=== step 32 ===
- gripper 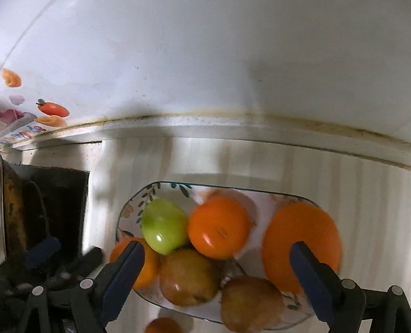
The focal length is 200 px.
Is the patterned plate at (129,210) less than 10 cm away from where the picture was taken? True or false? false
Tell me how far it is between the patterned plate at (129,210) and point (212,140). roughly 14.3 cm
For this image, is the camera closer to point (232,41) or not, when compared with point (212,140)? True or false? true
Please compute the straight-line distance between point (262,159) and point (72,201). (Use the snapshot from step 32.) roughly 34.0 cm
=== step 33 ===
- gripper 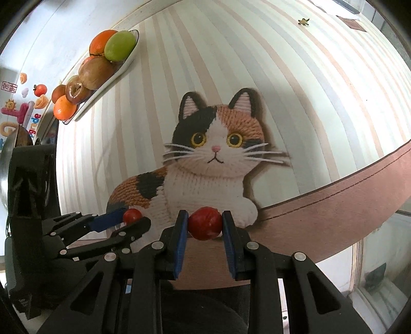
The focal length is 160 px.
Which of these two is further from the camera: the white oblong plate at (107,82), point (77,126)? point (77,126)
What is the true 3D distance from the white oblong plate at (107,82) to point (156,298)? roughly 32.0 cm
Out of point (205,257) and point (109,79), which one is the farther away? point (109,79)
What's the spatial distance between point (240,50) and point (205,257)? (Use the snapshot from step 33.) roughly 26.0 cm
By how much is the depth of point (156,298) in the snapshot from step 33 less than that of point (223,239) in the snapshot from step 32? 13.0 cm
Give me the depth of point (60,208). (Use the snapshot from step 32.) roughly 31.5 cm
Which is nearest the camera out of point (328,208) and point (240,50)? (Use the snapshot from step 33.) point (328,208)
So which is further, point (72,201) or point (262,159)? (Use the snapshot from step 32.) point (72,201)
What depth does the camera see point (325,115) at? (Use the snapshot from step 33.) roughly 12.7 cm
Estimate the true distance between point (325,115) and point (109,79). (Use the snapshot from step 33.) roughly 33.4 cm
